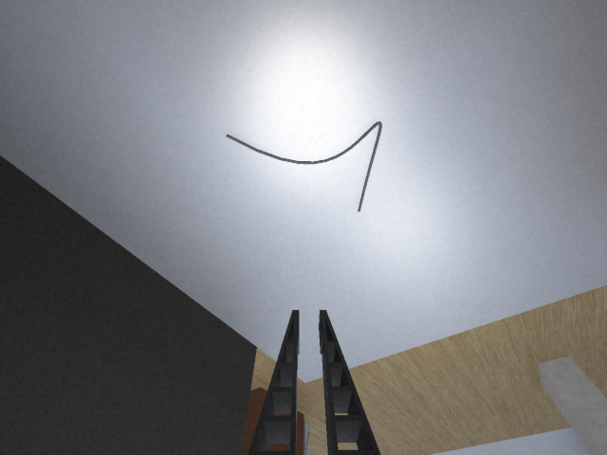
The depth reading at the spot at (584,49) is 27 centimeters.
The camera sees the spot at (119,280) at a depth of 59 centimeters.
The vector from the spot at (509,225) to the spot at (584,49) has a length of 22 centimeters.
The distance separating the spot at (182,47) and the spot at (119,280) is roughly 52 centimeters.
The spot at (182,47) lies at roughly 27 centimeters from the camera.
